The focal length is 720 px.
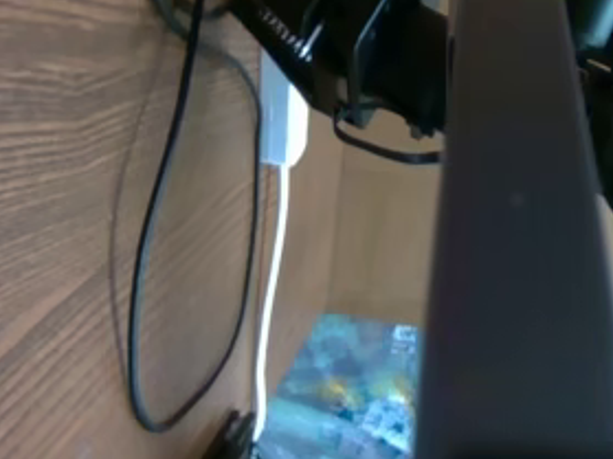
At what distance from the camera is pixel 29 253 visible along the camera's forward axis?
306 mm

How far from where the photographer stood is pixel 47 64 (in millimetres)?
298

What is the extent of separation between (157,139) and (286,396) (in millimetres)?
771

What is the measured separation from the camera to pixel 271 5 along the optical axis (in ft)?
1.211

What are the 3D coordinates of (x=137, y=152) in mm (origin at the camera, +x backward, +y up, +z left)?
(-382, 38, 81)

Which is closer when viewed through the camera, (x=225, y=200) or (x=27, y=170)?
(x=27, y=170)

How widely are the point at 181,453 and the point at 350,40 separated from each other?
1.039 feet

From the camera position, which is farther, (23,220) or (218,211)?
(218,211)

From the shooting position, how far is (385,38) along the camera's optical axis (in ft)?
1.188

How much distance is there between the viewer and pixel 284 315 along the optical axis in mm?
773

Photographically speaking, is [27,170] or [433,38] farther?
[433,38]

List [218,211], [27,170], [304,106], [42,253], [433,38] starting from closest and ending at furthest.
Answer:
[27,170]
[42,253]
[433,38]
[218,211]
[304,106]

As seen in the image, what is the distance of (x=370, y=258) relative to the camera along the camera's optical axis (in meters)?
1.004

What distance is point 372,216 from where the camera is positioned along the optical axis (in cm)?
98.6

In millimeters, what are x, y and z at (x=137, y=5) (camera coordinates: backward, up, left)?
(-358, 104, 76)

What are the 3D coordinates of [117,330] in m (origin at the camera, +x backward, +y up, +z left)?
(-0.394, -0.053, 0.094)

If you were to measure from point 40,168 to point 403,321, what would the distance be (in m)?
0.773

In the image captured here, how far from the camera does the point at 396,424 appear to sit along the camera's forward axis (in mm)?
1092

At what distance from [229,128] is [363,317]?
1.889ft

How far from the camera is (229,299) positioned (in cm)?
57.1

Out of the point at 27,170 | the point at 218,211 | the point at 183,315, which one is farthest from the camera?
the point at 218,211

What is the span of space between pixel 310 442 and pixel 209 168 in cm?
74.5

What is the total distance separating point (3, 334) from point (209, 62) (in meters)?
0.220
